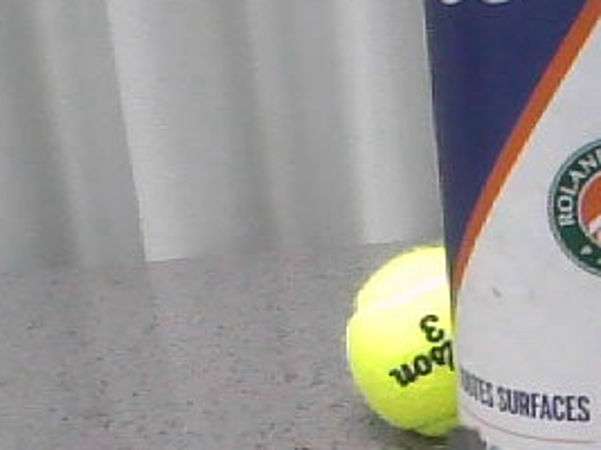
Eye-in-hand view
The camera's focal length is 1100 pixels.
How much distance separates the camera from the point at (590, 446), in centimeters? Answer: 23.8 centimeters
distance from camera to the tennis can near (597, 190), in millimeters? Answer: 224 millimeters
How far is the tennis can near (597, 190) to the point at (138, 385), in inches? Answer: 12.1 inches
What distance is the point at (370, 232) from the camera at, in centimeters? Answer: 67.4 centimeters
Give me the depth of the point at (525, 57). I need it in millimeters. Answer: 222 millimeters
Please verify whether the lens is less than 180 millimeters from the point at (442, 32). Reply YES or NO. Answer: NO
